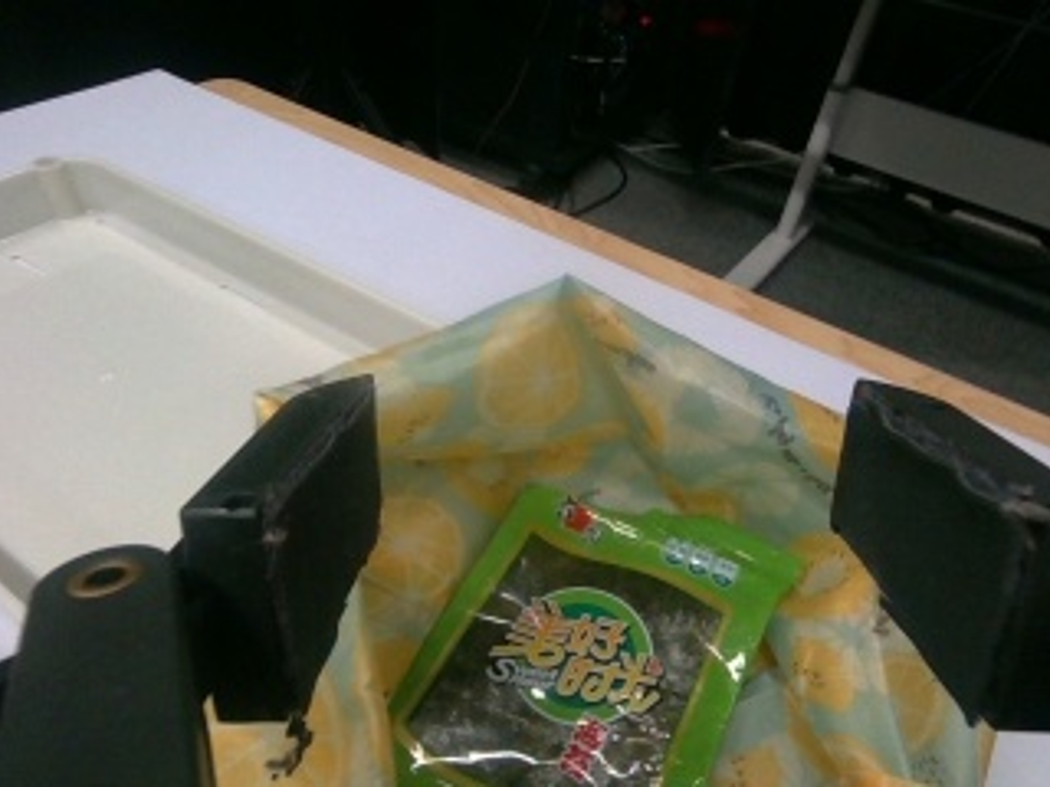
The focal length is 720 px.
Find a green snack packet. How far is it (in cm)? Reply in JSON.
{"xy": [569, 686], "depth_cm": 24.3}
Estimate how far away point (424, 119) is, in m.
1.630
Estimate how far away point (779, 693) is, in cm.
24.8
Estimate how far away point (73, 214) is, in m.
0.455
